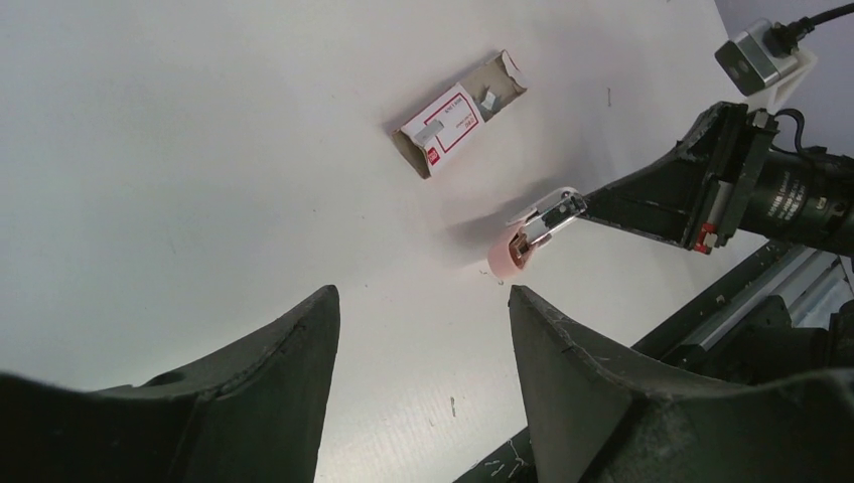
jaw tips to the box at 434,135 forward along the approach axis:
6.4 in
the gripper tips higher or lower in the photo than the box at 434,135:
lower
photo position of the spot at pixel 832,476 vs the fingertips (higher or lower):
lower
